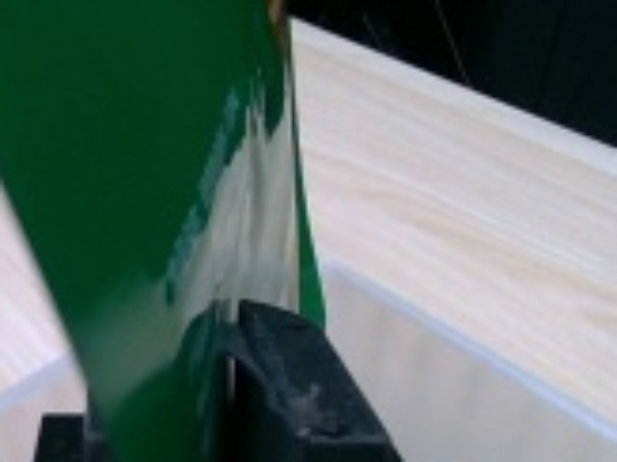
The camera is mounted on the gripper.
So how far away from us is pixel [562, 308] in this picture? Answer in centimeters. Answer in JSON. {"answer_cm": 35.7}
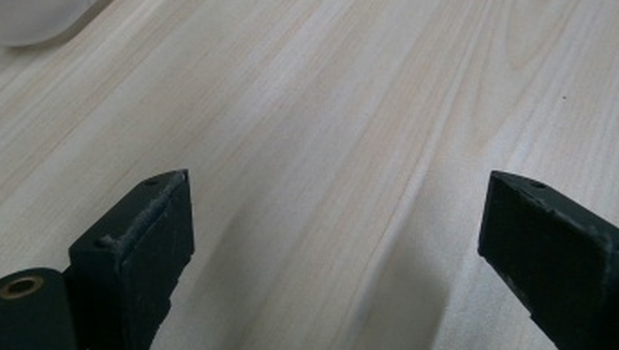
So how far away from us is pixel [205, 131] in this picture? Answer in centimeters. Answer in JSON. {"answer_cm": 13.2}
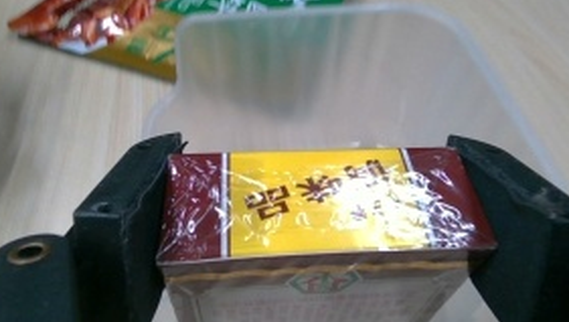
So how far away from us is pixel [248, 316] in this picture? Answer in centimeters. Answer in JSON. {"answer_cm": 8.6}
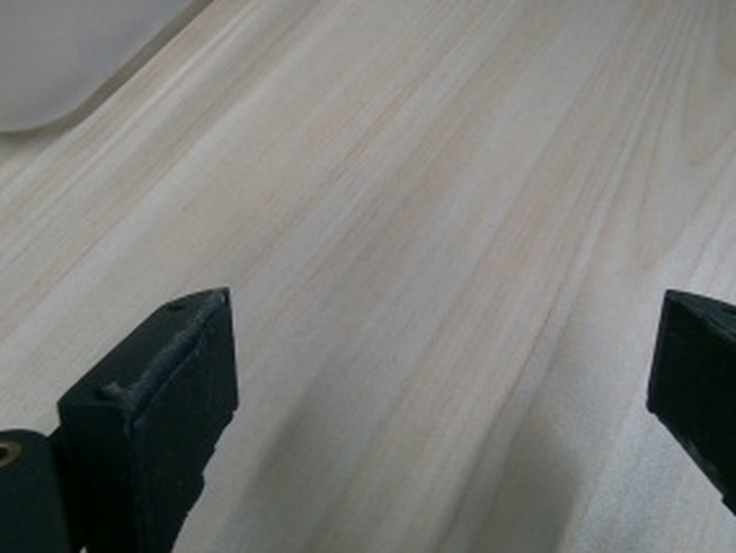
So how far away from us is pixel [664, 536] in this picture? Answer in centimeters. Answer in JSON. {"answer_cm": 11.0}
